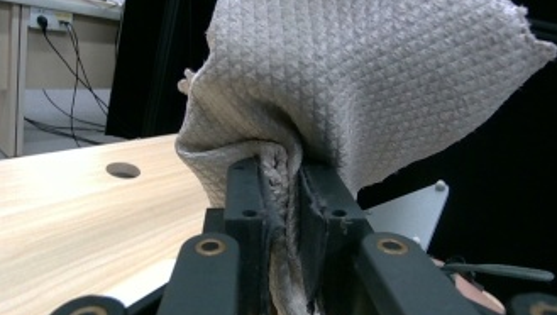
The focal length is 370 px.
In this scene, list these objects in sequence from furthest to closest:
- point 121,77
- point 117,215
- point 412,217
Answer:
point 121,77 → point 117,215 → point 412,217

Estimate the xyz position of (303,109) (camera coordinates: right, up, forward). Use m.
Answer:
(0.006, 0.012, 0.096)

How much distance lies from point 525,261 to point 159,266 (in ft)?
3.783

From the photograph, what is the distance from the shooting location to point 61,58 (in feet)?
5.017

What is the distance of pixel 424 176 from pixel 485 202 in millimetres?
181

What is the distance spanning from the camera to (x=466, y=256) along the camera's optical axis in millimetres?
1178

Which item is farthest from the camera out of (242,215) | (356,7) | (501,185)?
(501,185)

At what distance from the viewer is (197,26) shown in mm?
1480

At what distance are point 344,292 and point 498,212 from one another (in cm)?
123.1

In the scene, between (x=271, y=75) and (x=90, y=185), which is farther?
(x=90, y=185)

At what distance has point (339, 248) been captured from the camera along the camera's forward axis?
3.01 inches

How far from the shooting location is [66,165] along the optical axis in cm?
49.2

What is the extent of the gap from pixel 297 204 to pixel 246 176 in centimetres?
1.5

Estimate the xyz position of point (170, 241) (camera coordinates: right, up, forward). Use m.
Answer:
(-0.127, -0.098, 0.418)

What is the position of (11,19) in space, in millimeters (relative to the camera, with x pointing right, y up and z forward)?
(-1023, 529, 1321)

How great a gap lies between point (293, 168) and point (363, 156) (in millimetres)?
27

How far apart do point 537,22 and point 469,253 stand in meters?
0.671

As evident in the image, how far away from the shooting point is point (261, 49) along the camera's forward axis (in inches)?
3.60

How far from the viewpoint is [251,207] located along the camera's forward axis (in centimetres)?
7.9

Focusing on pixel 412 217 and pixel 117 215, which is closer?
pixel 412 217

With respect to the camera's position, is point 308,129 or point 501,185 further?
point 501,185

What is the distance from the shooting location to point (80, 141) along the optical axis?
185.3cm

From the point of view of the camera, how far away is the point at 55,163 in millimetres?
486
